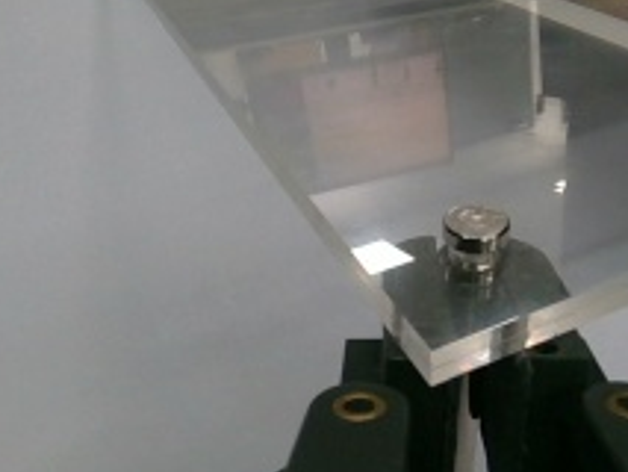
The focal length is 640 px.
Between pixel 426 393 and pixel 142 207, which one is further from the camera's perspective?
pixel 142 207

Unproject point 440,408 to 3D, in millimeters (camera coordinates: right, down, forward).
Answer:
(16, 22, 79)

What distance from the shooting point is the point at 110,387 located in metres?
0.135

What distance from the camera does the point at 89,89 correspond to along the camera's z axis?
0.673 feet

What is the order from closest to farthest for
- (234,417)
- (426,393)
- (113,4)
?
1. (426,393)
2. (234,417)
3. (113,4)

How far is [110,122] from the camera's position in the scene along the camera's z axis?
19.4 centimetres

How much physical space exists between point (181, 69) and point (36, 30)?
5.3 cm

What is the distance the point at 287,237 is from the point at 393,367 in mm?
86

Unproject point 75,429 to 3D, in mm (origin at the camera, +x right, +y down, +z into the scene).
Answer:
(-46, 38, 129)

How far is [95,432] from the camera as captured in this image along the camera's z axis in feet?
0.423

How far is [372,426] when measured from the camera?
2.65 inches

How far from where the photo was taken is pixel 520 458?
2.88 inches

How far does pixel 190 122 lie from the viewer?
19.5 centimetres

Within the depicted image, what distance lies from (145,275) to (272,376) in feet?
0.136

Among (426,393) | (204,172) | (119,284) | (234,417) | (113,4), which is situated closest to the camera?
(426,393)

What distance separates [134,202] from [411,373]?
112mm

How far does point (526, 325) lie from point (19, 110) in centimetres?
17.2

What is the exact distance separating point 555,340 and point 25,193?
0.473 feet

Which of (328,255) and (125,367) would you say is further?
(328,255)

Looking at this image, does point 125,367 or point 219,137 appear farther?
point 219,137

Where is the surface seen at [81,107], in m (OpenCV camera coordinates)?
(-0.067, -0.037, 0.199)

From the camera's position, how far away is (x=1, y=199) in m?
0.173

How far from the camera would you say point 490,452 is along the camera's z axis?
81mm
